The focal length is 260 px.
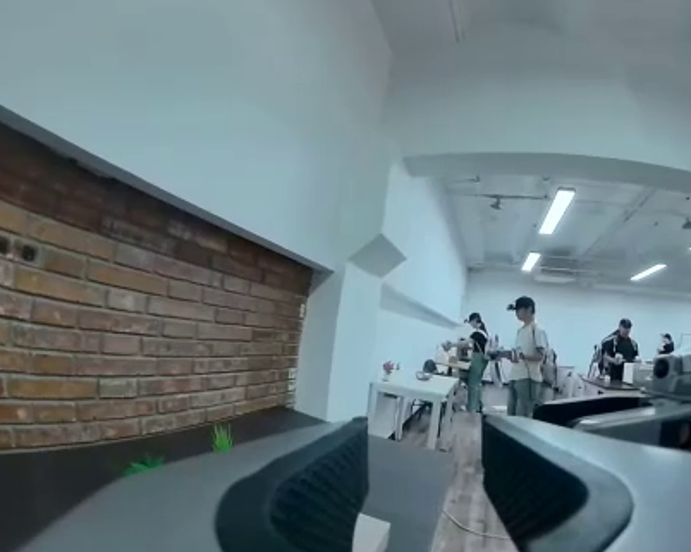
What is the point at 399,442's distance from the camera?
866mm

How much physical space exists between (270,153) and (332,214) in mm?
425

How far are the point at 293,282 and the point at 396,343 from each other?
4.947 ft

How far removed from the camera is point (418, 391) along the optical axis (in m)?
1.752

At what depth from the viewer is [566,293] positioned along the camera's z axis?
12.666 feet

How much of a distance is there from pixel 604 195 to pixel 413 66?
296.8cm

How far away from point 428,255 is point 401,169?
1.441m

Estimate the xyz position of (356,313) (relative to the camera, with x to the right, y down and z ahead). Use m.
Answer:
(0.055, 0.198, 1.363)

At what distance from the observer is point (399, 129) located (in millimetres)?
1442

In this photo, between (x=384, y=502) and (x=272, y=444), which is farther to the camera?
(x=384, y=502)

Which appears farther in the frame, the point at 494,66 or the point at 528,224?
the point at 528,224

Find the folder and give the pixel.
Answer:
[368, 547]

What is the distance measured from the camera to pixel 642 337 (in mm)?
2834

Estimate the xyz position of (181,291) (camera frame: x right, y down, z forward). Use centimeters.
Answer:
(-52.3, 4.3, 80.6)

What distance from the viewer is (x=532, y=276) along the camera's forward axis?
4254mm

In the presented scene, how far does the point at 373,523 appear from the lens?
1.391 feet

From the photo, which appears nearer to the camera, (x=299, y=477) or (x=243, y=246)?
(x=299, y=477)

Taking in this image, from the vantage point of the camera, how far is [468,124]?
4.012 ft
